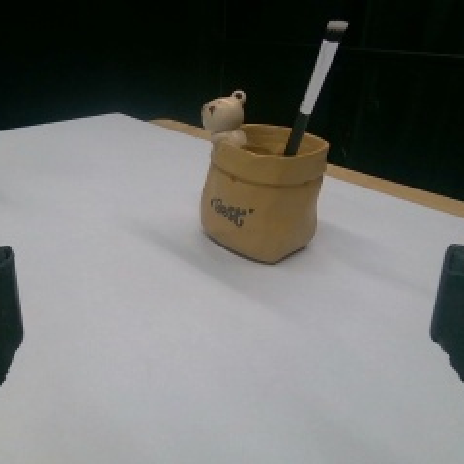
The small tan sack-shaped pot at <263, 184> — how wide is it in reality, in cm?
About 7.7 cm
Estimate depth: the small tan sack-shaped pot at <263, 184>. In cm, please.
About 26.3 cm
How far is the black pen-like stick at <337, 26> from where the picture was taken, in cm?
About 20.0 cm
